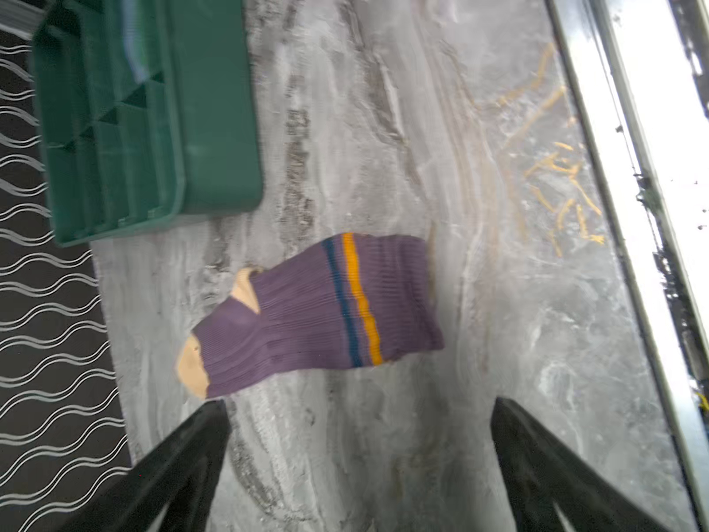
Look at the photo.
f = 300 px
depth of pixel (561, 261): 16.5 centimeters
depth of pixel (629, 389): 15.5 centimeters
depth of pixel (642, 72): 13.6 centimeters
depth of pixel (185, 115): 21.9 centimeters
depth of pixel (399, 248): 21.7 centimeters
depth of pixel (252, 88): 28.2 centimeters
